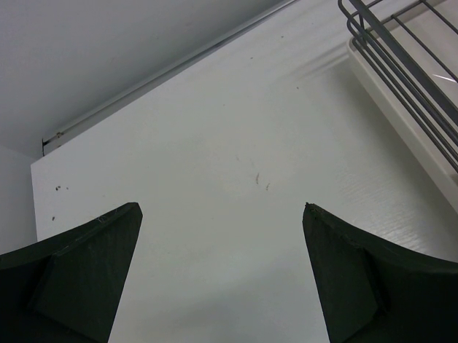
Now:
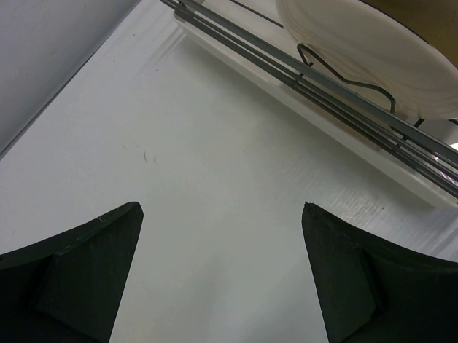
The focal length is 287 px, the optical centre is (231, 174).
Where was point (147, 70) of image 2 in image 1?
[287, 83]
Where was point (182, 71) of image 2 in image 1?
[327, 101]
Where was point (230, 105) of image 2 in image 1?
[372, 164]
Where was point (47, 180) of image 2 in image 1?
[148, 157]
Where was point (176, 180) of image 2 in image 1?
[285, 220]
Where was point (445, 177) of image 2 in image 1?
out of view
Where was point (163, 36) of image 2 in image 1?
[317, 50]
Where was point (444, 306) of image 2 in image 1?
on the gripper
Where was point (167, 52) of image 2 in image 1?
[316, 71]
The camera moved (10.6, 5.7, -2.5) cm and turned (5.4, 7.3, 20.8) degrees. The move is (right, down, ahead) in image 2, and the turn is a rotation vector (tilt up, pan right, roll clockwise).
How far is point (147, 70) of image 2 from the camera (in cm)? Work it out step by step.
Same point in image 1: (287, 83)
Lens distortion: small
With the camera's turn undone = (287, 83) rotated by (-5.4, -7.3, -20.8) degrees = (220, 105)
Shift in x = 220 - 147 = 73 px
Pixels from centre = 220 - 231 = -11 px
Depth = (focal length * move right - pixels from centre * move ahead) / shift = (287 * 10.6 - (-11) * (-2.5)) / 73 = (3042.2 - 27.5) / 73 = 3014.7 / 73 = 41.3 cm
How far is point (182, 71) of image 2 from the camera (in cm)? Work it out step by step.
Same point in image 1: (327, 101)
Lens distortion: small
With the camera's turn undone = (327, 101) rotated by (-5.4, -7.3, -20.8) degrees = (261, 109)
Shift in x = 261 - 182 = 79 px
Pixels from centre = 261 - 231 = 30 px
Depth = (focal length * move right - pixels from centre * move ahead) / shift = (287 * 10.6 - 30 * (-2.5)) / 79 = (3042.2 - (-75)) / 79 = 3117.2 / 79 = 39.5 cm
